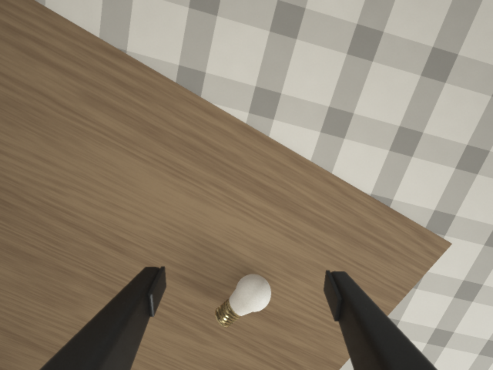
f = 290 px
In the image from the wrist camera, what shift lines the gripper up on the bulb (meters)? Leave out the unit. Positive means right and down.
[-0.001, 0.056]

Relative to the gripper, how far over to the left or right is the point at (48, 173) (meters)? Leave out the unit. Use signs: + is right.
-0.118

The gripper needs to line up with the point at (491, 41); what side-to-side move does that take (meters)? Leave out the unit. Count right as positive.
0.127

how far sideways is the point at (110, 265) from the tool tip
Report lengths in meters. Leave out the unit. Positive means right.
-0.090

